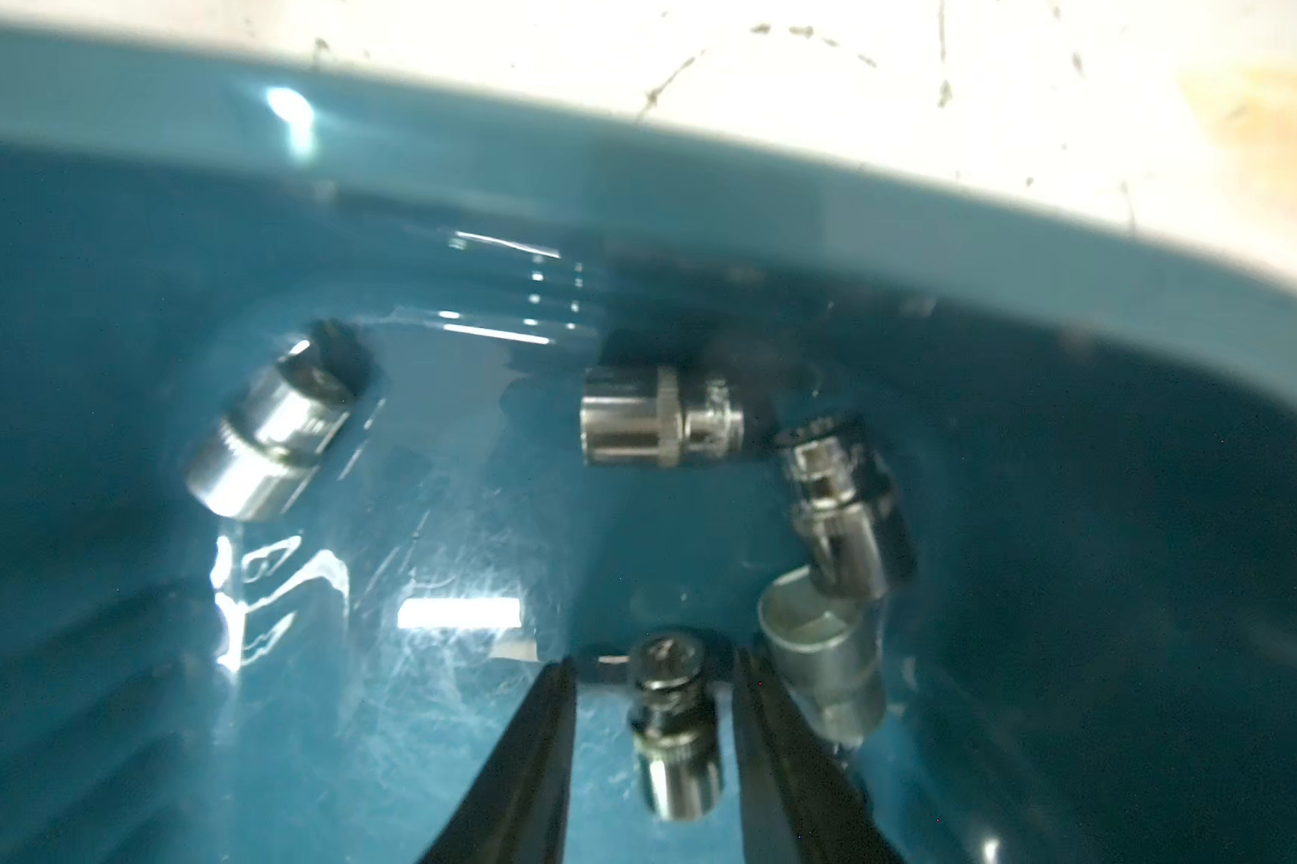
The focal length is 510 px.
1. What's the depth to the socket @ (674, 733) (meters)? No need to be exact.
about 0.09 m
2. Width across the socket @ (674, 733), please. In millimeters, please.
about 16 mm
